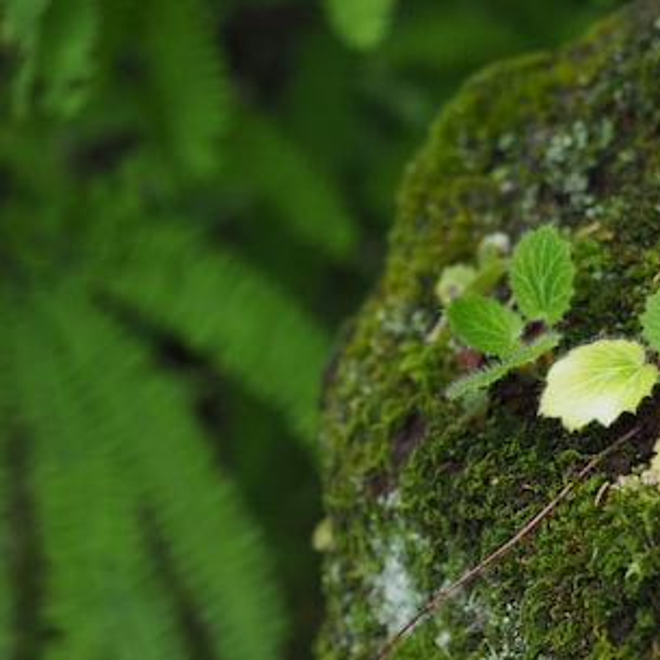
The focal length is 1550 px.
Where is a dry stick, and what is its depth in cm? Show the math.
Location: (505, 546)
Edges: (377, 656), (637, 427)
Apparent span = √((637 − 377)² + (656 − 427)²) = 346 px
Physical span ≈ 8.2 cm
Distance from the camera = focal length × physical span ÷ apparent span = 1550 × 8.2 ÷ 346 = 36.7 cm
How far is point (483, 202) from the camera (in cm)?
44.0
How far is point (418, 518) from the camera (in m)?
0.38
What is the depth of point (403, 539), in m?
0.39
